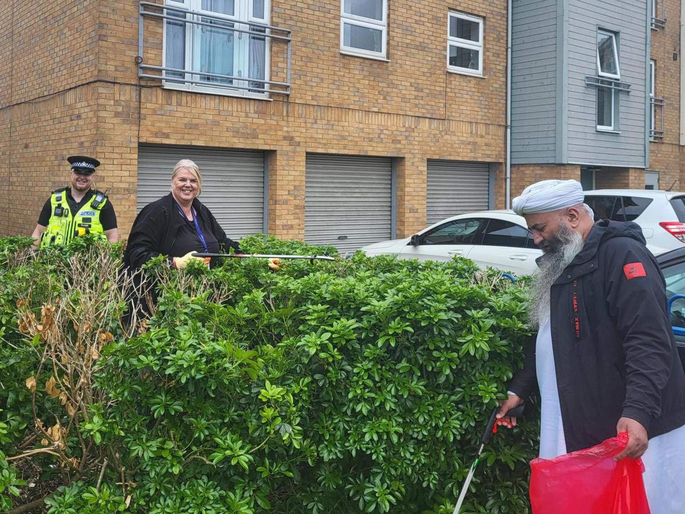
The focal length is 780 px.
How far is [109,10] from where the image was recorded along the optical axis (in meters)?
10.9

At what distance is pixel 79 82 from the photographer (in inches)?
448

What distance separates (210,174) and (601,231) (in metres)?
9.83

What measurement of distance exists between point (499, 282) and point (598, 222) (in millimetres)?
1606

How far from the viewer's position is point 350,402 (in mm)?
3570

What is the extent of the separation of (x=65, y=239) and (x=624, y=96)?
15.9 metres

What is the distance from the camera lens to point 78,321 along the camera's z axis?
12.5ft

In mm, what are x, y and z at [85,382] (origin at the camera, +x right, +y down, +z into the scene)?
(-1162, 566, 3474)

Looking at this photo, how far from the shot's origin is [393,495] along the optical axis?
3.66 m

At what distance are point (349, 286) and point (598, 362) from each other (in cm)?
127

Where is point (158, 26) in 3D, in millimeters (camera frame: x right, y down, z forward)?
(-2738, -3414, 11461)

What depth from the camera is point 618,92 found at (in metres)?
18.8

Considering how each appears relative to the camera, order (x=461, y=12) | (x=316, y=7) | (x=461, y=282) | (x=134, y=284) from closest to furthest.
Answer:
(x=461, y=282) → (x=134, y=284) → (x=316, y=7) → (x=461, y=12)

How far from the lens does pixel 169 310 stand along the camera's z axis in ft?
12.9

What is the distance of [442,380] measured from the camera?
3602 millimetres

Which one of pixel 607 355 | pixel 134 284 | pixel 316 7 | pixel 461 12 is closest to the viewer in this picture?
pixel 607 355

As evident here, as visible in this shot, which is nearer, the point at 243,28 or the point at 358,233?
the point at 243,28

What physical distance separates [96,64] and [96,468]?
865 cm

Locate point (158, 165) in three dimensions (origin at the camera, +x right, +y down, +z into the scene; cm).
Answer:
(-285, -141, 1194)

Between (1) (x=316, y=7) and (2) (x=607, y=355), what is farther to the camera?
(1) (x=316, y=7)

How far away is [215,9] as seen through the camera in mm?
12262

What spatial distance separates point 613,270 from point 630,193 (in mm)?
10098

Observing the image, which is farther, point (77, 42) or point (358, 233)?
point (358, 233)
